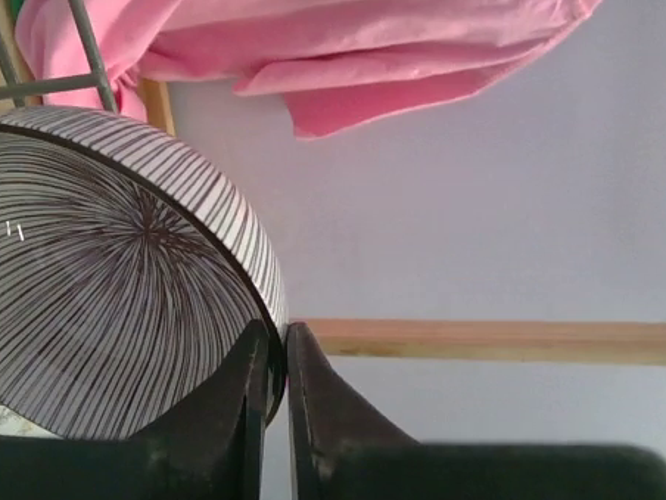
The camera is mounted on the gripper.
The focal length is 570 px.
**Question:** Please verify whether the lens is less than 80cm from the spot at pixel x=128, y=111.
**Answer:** Yes

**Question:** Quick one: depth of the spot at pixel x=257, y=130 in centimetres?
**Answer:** 65cm

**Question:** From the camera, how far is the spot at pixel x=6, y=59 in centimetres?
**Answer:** 20cm

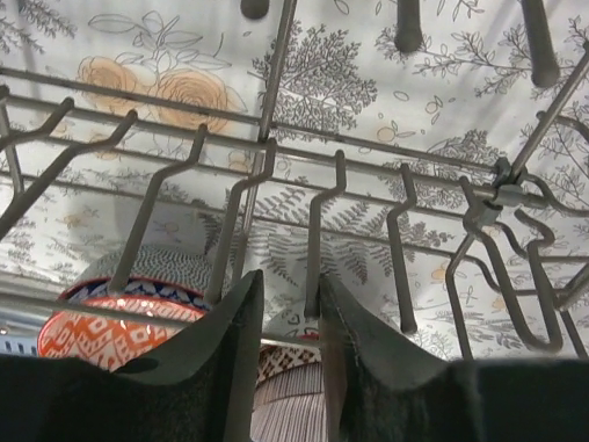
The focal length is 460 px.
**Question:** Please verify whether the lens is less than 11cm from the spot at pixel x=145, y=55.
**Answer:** No

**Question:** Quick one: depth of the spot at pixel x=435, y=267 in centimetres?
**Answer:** 30cm

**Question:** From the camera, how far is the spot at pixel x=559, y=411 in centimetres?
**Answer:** 3cm

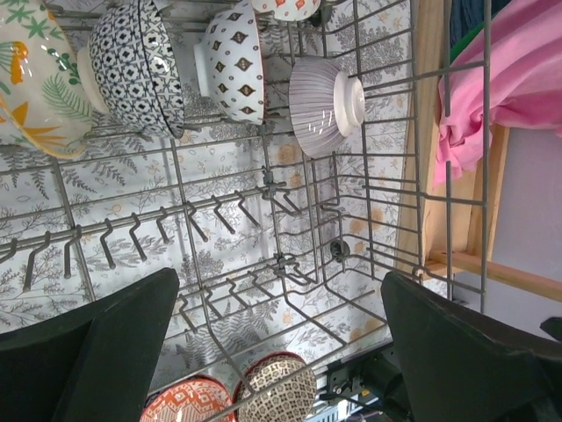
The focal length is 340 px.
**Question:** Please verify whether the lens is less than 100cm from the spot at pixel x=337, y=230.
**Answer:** Yes

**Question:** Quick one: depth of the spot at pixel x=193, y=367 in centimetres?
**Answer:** 47cm

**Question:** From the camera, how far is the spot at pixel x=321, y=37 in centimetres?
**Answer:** 47cm

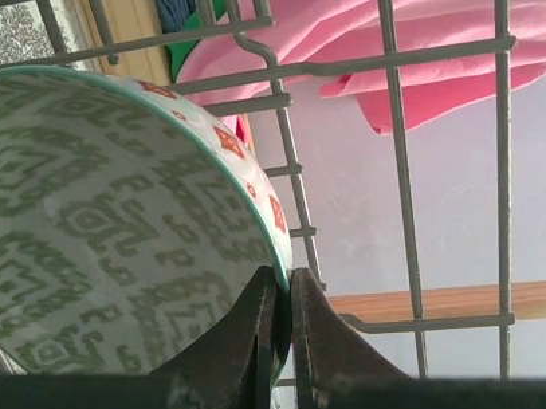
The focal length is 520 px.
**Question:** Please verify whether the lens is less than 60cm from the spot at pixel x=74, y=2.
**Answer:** Yes

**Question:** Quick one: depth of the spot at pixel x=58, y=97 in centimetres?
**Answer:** 15cm

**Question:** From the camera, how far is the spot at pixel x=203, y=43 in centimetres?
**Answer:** 36cm

